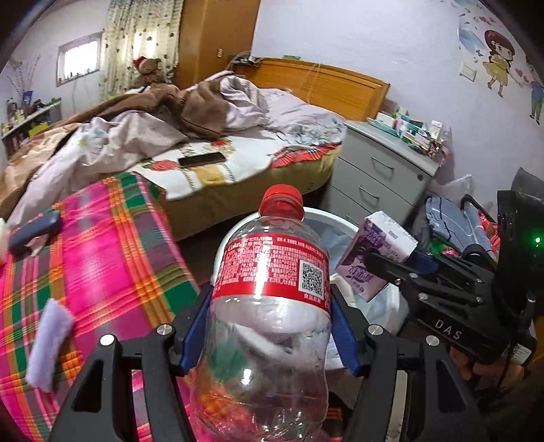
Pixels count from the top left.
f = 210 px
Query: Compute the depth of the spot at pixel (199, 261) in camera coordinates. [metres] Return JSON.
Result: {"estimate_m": 0.618}
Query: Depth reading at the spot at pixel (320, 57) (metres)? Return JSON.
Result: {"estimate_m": 1.013}
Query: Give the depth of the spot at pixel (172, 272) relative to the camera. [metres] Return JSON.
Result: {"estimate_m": 0.219}
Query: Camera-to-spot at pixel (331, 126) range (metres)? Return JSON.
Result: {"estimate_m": 0.867}
